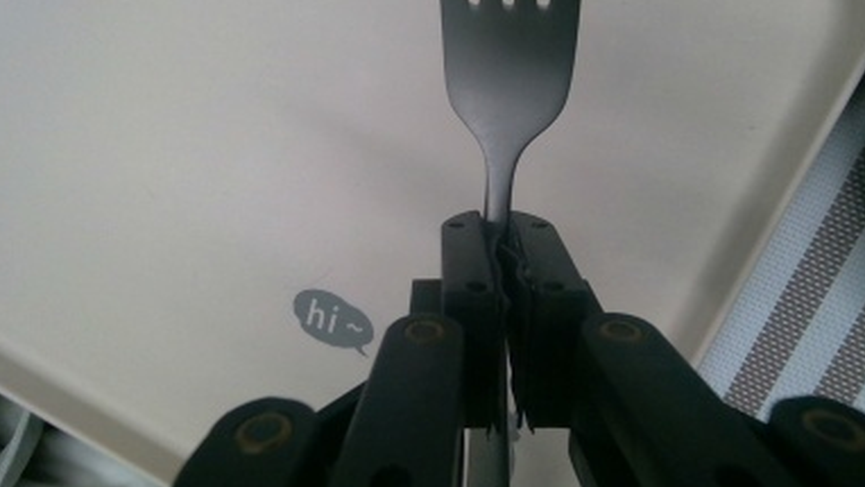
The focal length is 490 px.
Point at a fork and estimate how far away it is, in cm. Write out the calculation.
Pixel: (508, 41)
Edge pixels: (449, 96), (567, 96)
Apparent span = 567 - 449 = 118 px
Physical span: about 2.2 cm
Distance from the camera = focal length * physical span / apparent span = 490 * 2.2 / 118 = 9.1 cm
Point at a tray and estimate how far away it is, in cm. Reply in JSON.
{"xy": [227, 166], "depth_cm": 18.5}
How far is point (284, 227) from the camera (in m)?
0.183
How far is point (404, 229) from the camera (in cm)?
17.6
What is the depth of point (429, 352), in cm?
6.6
